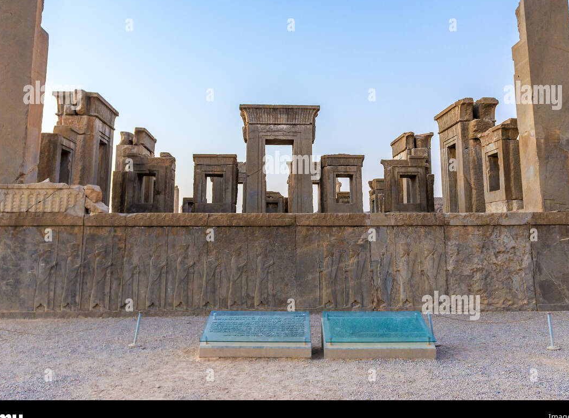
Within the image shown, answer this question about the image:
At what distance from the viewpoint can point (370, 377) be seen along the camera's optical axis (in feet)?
11.3

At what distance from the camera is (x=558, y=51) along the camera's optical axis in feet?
25.6

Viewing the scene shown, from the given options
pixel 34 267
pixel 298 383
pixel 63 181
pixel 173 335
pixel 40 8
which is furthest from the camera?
pixel 63 181

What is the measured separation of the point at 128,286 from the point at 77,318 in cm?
83

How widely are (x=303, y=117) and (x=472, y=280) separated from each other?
6.57m

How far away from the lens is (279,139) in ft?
37.7

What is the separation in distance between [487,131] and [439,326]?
8.13m

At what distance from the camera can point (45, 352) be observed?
4.37 m

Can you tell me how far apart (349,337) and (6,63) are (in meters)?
7.95

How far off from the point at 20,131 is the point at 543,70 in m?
10.0

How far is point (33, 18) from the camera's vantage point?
307 inches

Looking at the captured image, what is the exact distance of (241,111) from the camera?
11.6 meters

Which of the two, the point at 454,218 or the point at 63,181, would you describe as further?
the point at 63,181

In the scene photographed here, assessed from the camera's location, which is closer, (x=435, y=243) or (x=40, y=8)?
(x=435, y=243)

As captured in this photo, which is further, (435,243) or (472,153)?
(472,153)

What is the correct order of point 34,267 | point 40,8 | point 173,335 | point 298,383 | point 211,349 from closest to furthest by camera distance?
point 298,383
point 211,349
point 173,335
point 34,267
point 40,8

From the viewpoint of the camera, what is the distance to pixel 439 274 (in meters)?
6.52

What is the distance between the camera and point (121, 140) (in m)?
15.4

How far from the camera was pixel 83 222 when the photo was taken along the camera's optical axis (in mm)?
6492

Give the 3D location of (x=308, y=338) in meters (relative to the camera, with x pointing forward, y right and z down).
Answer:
(4.13, 0.24, 1.28)

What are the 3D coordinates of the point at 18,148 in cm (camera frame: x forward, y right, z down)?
(756, -488, -112)

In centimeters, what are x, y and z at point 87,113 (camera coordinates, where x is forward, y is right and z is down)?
(1233, -593, -287)

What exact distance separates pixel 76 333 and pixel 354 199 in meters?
11.1
